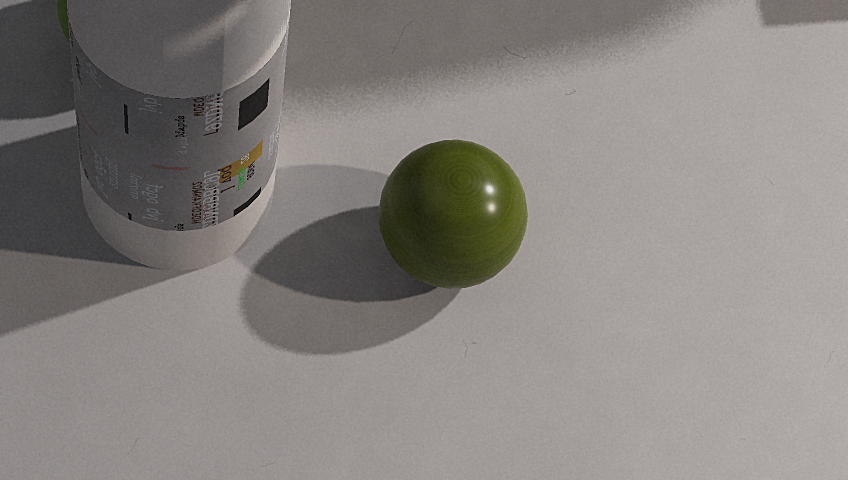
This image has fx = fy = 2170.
direct distance the ball at (x=453, y=214)–the point at (x=274, y=66): 11.7 centimetres
the point at (x=280, y=84) distance to camera: 89.4 centimetres
camera distance the point at (x=296, y=95) minus the point at (x=274, y=66): 16.1 centimetres
viewer distance to the ball at (x=453, y=214): 93.6 centimetres
the point at (x=226, y=320) distance from lens: 97.1 centimetres
viewer distance to the point at (x=89, y=194): 96.2 centimetres
measured distance the point at (x=296, y=95) to the point at (x=89, y=194): 11.9 centimetres
